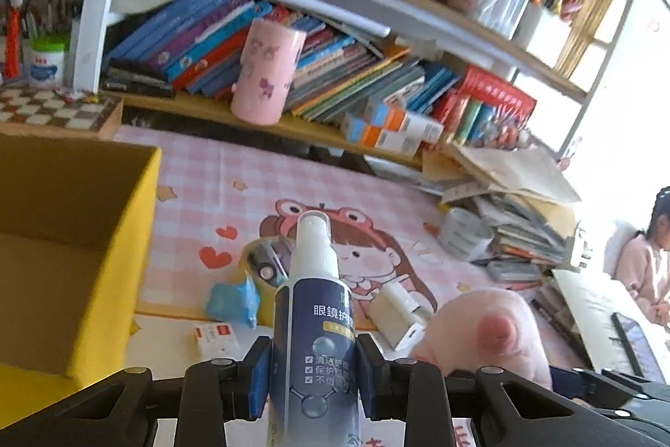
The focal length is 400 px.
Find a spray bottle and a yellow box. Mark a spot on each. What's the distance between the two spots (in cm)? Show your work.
Spray bottle: pixel (314, 412), depth ≈ 11.3 cm
Yellow box: pixel (19, 239), depth ≈ 29.6 cm
Difference in the image plane ≈ 28.6 cm
Depth difference = 29.6 - 11.3 = 18.3 cm
Distance = sqrt(difference in the image plane^2 + depth difference^2) = sqrt(28.6^2 + 18.3^2) = 34.0 cm
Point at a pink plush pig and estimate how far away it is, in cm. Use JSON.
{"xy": [481, 328], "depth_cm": 19.8}
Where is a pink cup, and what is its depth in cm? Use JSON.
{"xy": [272, 46], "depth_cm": 52.9}
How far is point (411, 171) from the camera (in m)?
0.767
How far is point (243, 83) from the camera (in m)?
0.570
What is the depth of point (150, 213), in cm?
29.9
